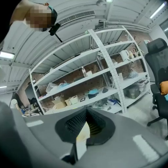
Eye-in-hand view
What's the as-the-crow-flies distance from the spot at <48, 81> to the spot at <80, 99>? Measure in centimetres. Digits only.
111.3
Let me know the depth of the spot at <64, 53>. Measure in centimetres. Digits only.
112.9
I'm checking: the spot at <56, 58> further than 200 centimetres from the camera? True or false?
false
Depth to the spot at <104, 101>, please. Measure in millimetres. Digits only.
1230
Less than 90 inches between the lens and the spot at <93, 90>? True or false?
true
